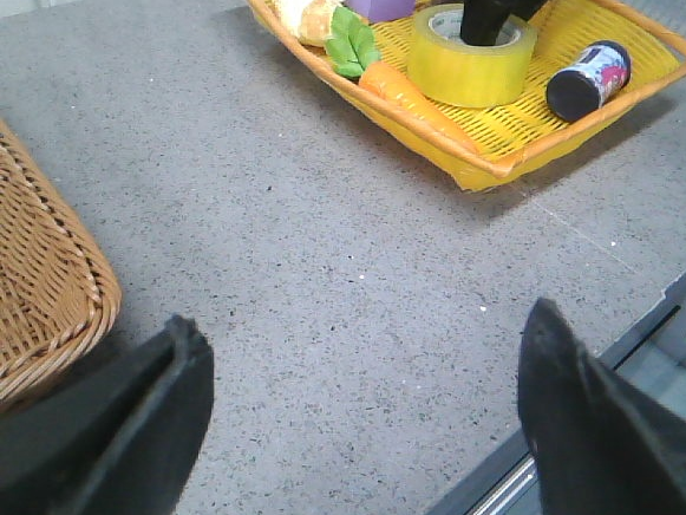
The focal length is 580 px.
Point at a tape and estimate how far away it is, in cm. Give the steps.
Position in the image: (457, 73)
Edge pixels: (411, 44), (526, 70)
Span in the image = √((526 - 411)² + (70 - 44)²) = 118 px
Physical span ≈ 10.3 cm
Distance from the camera = focal length × physical span / span in the image = 580 × 10.3 / 118 = 50.6 cm
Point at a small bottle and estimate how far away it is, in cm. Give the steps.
Position in the image: (583, 85)
Edge pixels: (553, 111), (626, 50)
Span in the image = √((626 - 553)² + (111 - 50)²) = 95 px
Physical span ≈ 8.4 cm
Distance from the camera = focal length × physical span / span in the image = 580 × 8.4 / 95 = 51.3 cm
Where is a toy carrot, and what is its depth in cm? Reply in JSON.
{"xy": [352, 50], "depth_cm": 50.5}
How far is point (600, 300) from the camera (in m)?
0.377
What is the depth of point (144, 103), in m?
0.507
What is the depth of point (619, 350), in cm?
36.3
